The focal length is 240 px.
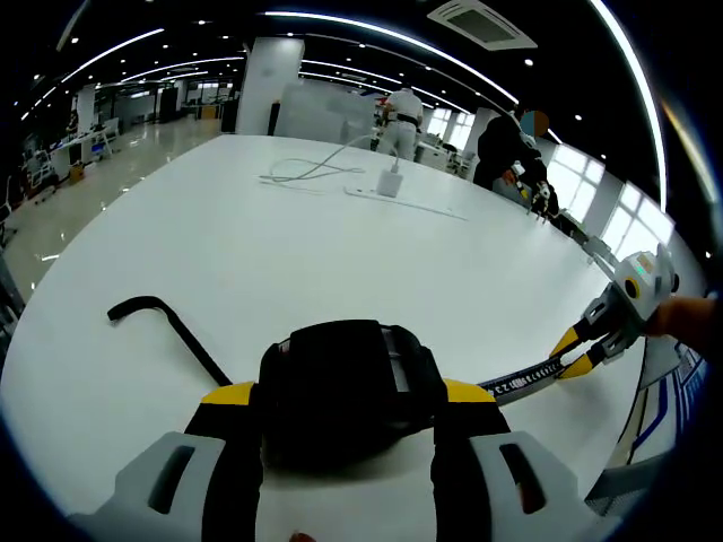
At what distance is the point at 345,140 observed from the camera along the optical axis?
97.7 centimetres

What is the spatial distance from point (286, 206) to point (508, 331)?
356 mm

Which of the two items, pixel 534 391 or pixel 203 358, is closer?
pixel 203 358

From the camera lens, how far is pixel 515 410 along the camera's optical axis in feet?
0.518

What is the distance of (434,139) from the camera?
4.380m

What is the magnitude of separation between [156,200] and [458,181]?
1.136 m

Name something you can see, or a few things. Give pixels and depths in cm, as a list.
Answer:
- case (345, 390): 7.4 cm

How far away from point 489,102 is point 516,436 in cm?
642.1

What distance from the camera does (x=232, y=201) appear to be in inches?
12.62

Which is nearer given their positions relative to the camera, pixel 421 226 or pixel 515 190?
pixel 421 226

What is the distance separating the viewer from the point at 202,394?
11.8cm

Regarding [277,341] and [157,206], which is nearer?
[277,341]

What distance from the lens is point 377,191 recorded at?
18.97 inches

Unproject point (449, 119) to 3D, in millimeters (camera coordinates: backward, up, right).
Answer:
(-5159, 4269, 2543)

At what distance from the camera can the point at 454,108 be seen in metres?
4.942

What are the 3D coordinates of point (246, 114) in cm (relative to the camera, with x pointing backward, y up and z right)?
(-304.2, 269.9, -182.9)

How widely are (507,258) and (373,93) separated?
657.8cm

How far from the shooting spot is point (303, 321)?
7.51 inches
